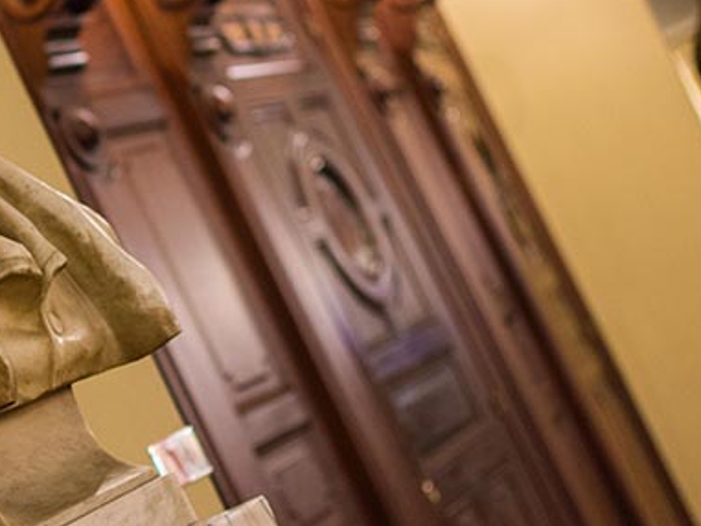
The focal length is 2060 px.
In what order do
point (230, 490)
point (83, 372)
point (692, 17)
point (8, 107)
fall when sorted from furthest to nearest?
point (692, 17) > point (230, 490) > point (8, 107) > point (83, 372)

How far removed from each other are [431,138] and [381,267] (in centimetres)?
107

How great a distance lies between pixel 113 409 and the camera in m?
2.91

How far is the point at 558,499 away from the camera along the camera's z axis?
5946mm

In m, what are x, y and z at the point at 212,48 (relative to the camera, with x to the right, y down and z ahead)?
(-0.33, -0.51, 4.86)

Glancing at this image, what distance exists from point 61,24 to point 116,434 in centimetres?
139

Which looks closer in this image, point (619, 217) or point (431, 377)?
point (431, 377)

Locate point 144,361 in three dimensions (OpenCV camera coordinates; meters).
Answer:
(-0.30, 0.15, 3.03)

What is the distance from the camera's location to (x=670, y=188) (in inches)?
291

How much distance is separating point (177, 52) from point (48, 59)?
772mm

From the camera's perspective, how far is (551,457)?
597 centimetres

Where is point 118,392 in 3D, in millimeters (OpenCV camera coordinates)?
(-331, 186, 2935)

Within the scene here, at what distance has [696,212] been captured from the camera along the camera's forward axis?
7.35m

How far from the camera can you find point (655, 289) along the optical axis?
7.42 metres

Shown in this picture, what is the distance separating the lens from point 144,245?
4368 mm

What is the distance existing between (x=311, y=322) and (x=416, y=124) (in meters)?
1.66

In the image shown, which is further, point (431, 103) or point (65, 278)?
point (431, 103)

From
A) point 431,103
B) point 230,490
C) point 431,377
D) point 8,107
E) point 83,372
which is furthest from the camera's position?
point 431,103

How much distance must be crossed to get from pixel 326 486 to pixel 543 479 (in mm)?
1340

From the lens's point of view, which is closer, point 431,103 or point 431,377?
point 431,377

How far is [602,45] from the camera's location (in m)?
7.43

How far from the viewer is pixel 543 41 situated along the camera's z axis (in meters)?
7.51

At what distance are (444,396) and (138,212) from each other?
139 cm
